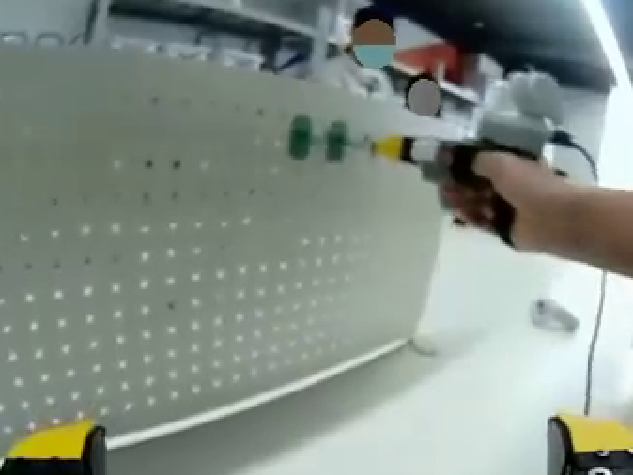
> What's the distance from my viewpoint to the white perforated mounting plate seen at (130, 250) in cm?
30.7 cm
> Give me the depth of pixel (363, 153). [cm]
46.0 cm
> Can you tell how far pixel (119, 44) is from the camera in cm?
174.7 cm
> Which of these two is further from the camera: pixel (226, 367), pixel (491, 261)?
pixel (491, 261)
